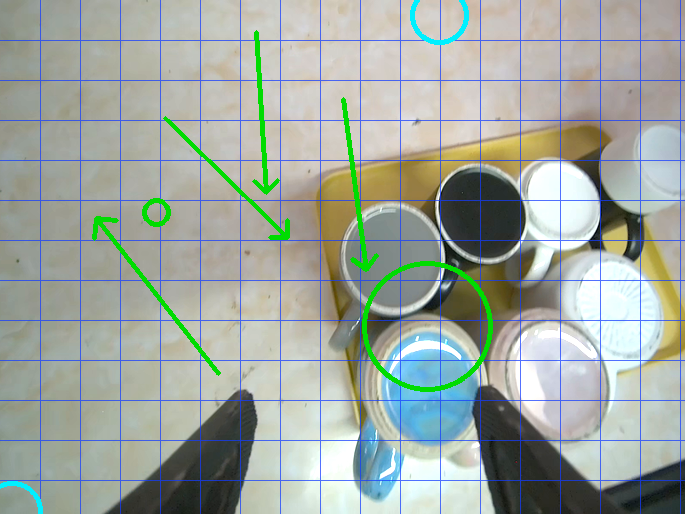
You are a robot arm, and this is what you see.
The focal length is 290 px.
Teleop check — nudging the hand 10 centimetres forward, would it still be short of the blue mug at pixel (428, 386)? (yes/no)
no

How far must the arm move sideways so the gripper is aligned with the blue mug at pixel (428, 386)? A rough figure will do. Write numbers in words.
five centimetres right

